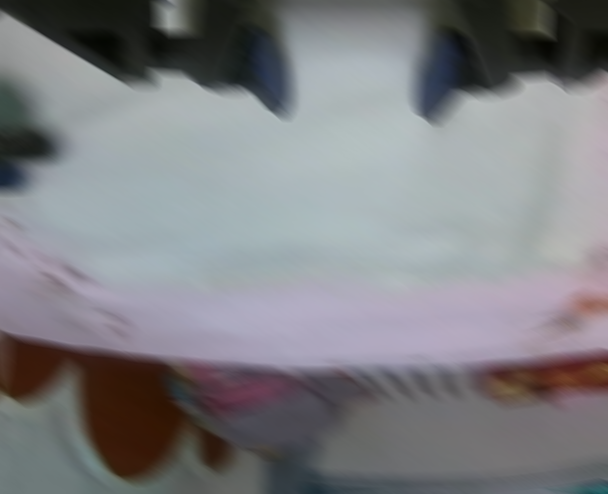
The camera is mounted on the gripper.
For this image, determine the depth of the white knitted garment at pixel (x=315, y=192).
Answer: 221mm
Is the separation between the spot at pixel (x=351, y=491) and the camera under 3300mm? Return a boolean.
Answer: True
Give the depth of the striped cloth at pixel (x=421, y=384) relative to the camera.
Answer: 1496mm
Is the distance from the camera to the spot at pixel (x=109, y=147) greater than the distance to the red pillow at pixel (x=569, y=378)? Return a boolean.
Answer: False
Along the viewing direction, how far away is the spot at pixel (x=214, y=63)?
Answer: 90mm
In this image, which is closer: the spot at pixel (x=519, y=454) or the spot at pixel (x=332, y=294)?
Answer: The spot at pixel (x=332, y=294)
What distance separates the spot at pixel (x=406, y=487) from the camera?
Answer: 1556mm
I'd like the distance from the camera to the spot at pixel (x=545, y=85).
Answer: 136mm
